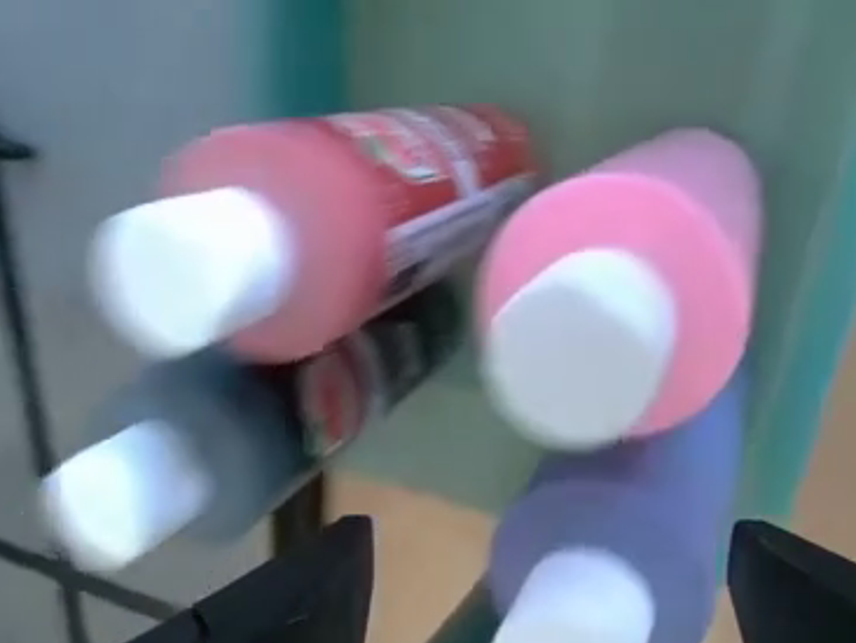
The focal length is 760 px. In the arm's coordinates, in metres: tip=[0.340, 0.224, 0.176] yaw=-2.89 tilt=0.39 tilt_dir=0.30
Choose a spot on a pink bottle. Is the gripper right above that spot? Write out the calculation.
Pink bottle: at (616, 286)
Spot straight below the gripper: (704, 302)
Offset right in the image ≈ 0.003 m
Offset up in the image ≈ 0.034 m
Image right, in the arm's axes = (cos(yaw), sin(yaw)) = (cos(-2.89), sin(-2.89)) = (-0.969, -0.249)
Image up, in the arm's axes = (-sin(yaw), cos(yaw)) = (0.249, -0.969)
Move = offset right × image right + offset up × image up = 0.003 × (-0.969, -0.249) + 0.034 × (0.249, -0.969) = (0.006, -0.034) m
Target = tip + move = (0.340, 0.224) + (0.006, -0.034) = (0.346, 0.190) m
Distance to move = √(0.006² + (-0.034)²) = 0.035 m
Lined up (within 0.02 m)? 0.035 ≥ 0.02, so no
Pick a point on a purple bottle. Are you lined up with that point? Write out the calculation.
Purple bottle: at (604, 567)
Spot straight below the gripper: (704, 302)
Offset right in the image ≈ 0.002 m
Offset up in the image ≈ -0.020 m
Image right, in the arm's axes = (cos(yaw), sin(yaw)) = (cos(-2.89), sin(-2.89)) = (-0.969, -0.249)
Image up, in the arm's axes = (-sin(yaw), cos(yaw)) = (0.249, -0.969)
Move = offset right × image right + offset up × image up = 0.002 × (-0.969, -0.249) + (-0.020) × (0.249, -0.969) = (-0.007, 0.019) m
Target = tip + move = (0.340, 0.224) + (-0.007, 0.019) = (0.333, 0.243) m
Distance to move = √((-0.007)² + 0.019²) = 0.02025 m
Lined up (within 0.02 m)? 0.02025 ≥ 0.02, so no
